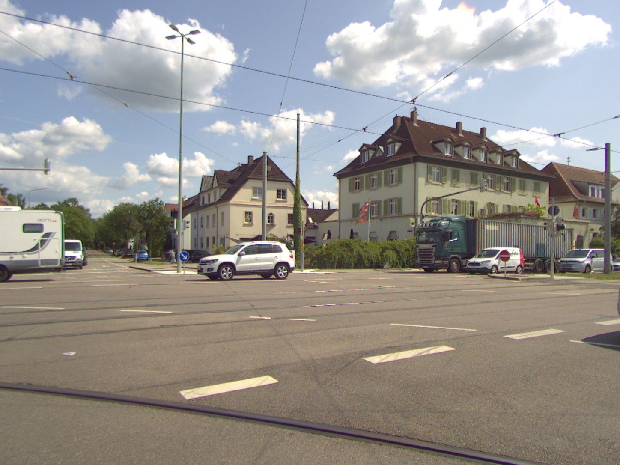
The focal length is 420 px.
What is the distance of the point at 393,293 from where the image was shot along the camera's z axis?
497 inches

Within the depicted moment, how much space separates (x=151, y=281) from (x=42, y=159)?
14169 mm

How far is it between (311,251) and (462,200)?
64.8 feet

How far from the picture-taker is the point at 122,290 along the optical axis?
11.9m

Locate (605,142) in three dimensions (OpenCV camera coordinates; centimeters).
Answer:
(2030, -591, 3013)

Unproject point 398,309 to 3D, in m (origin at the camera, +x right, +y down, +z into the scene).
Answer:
(1.96, 1.64, 9.40)

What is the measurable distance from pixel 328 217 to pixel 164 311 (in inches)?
1796

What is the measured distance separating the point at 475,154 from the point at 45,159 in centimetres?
4144

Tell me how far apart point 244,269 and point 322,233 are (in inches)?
1557

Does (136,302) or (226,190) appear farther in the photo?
(226,190)

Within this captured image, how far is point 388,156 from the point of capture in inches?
1725

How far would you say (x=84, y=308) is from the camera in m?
8.51

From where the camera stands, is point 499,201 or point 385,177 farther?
point 499,201

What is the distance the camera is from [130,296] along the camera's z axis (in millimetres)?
10650

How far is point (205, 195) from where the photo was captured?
60.8 meters

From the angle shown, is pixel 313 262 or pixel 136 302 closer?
pixel 136 302

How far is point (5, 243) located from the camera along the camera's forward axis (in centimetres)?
1629

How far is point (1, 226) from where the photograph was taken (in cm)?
1627

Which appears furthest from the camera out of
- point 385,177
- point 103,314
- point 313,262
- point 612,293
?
point 385,177

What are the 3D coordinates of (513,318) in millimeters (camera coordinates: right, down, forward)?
(3874, 1583, 8198)

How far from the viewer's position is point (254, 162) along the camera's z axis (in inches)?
2094

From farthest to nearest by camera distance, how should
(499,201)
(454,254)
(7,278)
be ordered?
1. (499,201)
2. (454,254)
3. (7,278)

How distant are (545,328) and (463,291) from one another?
6.25 metres
